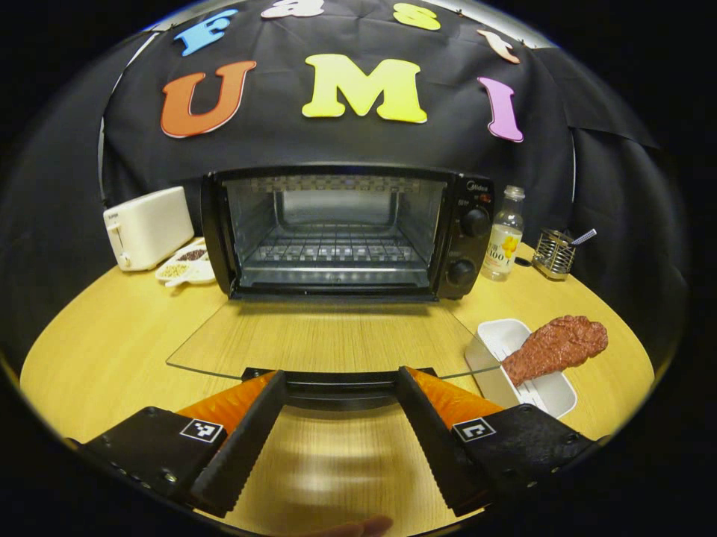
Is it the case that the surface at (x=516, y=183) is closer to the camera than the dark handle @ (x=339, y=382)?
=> no
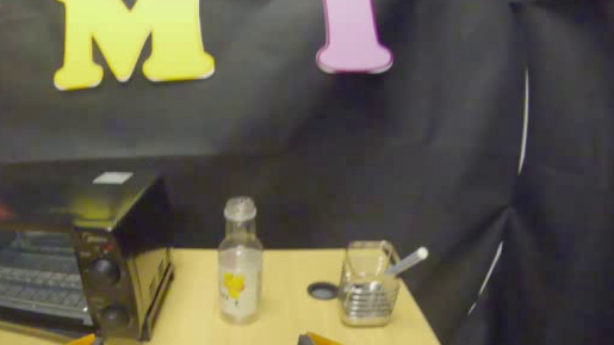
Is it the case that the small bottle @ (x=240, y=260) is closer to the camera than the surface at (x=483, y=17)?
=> yes
